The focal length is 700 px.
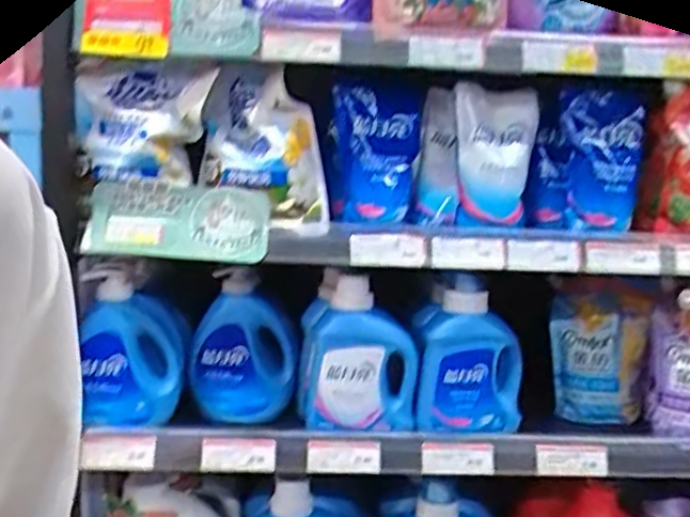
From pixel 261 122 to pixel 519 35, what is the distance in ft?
1.17

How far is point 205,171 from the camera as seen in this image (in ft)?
3.07

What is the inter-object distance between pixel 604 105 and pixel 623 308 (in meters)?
0.32

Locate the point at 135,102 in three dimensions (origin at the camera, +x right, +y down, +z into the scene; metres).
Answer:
(-0.265, -0.198, 0.878)

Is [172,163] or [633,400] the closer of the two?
[172,163]

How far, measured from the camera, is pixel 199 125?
0.90 m

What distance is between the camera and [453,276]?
0.95 metres

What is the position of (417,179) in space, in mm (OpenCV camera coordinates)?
(102, -111, 988)

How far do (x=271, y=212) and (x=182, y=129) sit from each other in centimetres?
15.7

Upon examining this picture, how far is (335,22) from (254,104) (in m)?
0.15

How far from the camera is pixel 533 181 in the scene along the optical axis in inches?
39.53

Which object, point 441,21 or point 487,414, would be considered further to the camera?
point 487,414

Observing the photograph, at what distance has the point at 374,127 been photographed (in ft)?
3.10

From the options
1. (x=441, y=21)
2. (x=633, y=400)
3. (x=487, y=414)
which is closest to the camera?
(x=441, y=21)

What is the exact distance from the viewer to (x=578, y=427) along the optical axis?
3.478 feet

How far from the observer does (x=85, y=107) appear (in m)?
0.88

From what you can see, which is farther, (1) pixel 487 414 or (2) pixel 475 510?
(2) pixel 475 510

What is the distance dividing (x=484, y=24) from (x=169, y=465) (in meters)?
0.69

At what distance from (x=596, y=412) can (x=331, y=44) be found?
0.67 m

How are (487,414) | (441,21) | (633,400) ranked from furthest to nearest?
(633,400), (487,414), (441,21)

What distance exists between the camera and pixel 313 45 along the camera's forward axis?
820 mm

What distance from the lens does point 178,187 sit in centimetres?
89.4

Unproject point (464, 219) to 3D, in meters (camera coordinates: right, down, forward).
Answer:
(0.159, -0.052, 0.927)
